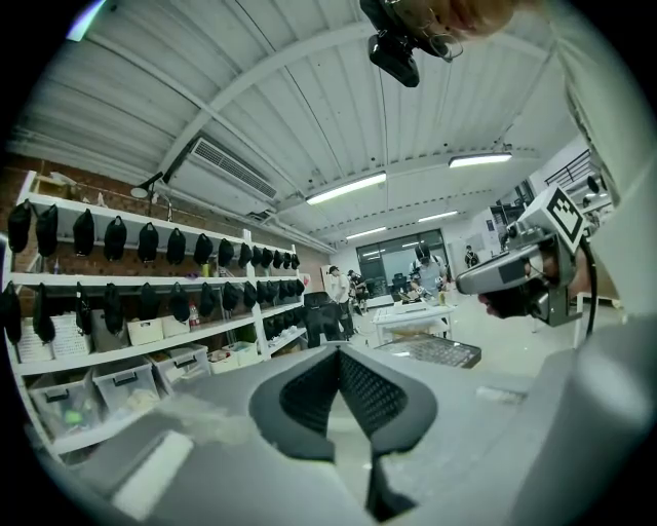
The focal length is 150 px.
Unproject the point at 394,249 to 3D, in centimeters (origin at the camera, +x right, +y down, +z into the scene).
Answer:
(196.0, -68.5, 483.5)

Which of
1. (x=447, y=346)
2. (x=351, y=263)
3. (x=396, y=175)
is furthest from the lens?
(x=351, y=263)

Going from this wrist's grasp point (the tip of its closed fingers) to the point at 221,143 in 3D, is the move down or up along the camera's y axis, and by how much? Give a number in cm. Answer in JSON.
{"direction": "up", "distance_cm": 145.0}

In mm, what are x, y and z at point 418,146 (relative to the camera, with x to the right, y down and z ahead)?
(1205, -1777, 1728)

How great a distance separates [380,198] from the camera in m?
3.171

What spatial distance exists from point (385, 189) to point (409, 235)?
7.870ft

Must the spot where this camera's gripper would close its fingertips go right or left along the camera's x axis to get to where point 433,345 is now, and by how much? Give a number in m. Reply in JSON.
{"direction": "right", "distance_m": 0.695}

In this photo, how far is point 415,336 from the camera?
1173 millimetres

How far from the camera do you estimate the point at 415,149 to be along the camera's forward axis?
1.791 metres

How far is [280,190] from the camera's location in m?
2.363

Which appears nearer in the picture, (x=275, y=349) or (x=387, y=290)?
(x=275, y=349)

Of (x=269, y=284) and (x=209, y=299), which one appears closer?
(x=209, y=299)

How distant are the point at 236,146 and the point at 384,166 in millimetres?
2050

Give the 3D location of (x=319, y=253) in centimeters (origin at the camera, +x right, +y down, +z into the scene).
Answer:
(-48.6, -57.9, 526.4)

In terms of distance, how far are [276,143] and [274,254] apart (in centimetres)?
138.8

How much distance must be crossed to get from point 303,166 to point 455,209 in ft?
14.928

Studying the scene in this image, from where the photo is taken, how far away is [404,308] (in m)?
1.493

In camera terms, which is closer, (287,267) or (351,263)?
(287,267)

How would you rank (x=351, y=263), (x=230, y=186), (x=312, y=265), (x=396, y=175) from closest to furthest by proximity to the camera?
(x=230, y=186)
(x=396, y=175)
(x=312, y=265)
(x=351, y=263)

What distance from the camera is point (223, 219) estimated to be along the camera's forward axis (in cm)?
200.0

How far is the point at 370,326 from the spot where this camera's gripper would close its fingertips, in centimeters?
383.6

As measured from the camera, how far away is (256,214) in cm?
242.6

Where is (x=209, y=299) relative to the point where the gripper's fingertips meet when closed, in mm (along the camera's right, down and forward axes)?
(-975, 174, 910)

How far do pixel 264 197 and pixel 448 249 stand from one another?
519.4 cm

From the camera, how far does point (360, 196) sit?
299.2cm

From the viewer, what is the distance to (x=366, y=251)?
505.9cm

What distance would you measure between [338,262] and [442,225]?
3750mm
